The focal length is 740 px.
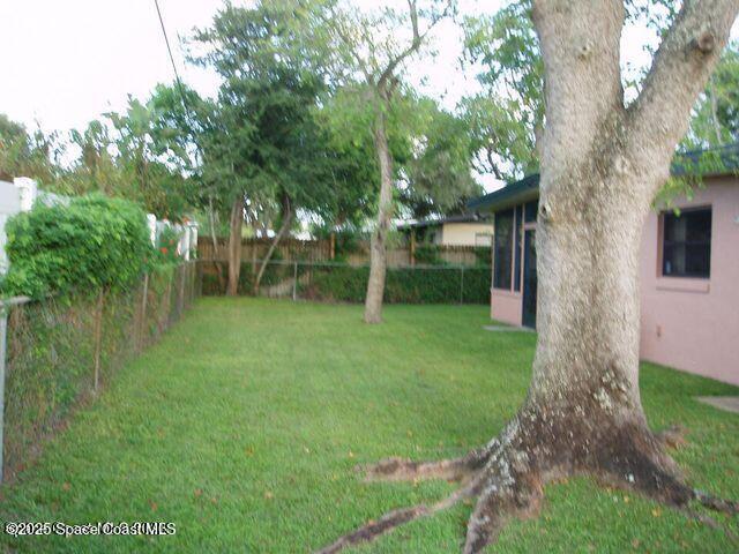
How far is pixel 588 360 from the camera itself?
5105 millimetres

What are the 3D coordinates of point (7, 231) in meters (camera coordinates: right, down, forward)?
(-2.76, -0.35, 5.62)

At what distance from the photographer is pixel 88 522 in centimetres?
426

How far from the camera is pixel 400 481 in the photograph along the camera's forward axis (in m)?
5.17

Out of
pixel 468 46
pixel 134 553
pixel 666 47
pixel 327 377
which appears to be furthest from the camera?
pixel 468 46

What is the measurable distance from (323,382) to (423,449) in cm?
311

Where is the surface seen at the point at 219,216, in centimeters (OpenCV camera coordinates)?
(-535, -217, 2641)

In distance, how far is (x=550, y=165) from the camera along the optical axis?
5.22 metres

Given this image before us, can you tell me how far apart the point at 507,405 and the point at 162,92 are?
17489 millimetres

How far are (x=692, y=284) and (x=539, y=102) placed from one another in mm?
4286

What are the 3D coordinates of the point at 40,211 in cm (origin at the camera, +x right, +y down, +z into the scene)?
(-267, -53, 599)

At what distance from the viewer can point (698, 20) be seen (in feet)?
15.9

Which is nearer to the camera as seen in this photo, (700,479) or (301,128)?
(700,479)

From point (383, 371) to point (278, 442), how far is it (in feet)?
13.2

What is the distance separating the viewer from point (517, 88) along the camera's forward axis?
14711 mm

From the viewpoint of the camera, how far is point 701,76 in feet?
16.3

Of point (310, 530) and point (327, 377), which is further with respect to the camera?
point (327, 377)

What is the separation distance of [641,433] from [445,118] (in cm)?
1295

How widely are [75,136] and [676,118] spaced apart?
508 inches

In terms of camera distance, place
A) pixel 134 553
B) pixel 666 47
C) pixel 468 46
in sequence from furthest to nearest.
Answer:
pixel 468 46, pixel 666 47, pixel 134 553

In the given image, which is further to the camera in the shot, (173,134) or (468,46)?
(173,134)

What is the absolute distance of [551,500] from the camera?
4.70 metres

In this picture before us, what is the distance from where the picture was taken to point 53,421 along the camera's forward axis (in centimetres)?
591
